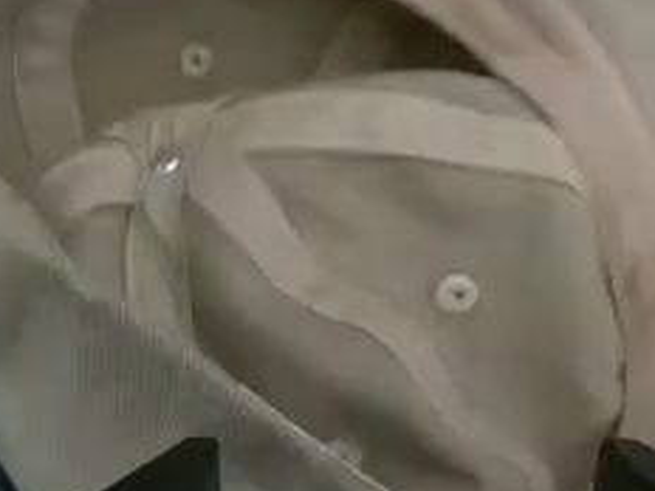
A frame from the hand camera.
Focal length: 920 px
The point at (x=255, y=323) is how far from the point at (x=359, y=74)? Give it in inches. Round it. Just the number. 3
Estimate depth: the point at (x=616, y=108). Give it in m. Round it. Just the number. 0.22
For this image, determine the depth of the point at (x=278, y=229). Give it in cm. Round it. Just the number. 19
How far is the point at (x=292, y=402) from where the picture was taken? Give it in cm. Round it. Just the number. 18
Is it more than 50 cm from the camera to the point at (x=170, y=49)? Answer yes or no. No.
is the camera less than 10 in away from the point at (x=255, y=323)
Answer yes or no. Yes.
